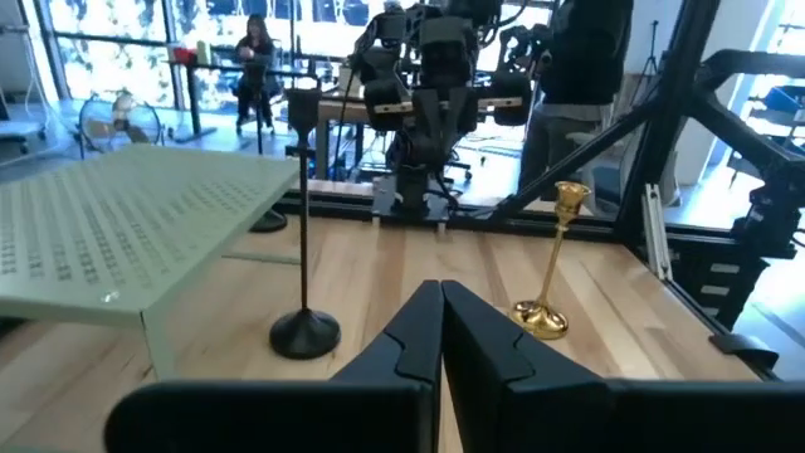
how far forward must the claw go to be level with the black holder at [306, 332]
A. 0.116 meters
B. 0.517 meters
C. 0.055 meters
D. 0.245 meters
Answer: D. 0.245 meters
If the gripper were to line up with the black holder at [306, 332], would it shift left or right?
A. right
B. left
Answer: B. left
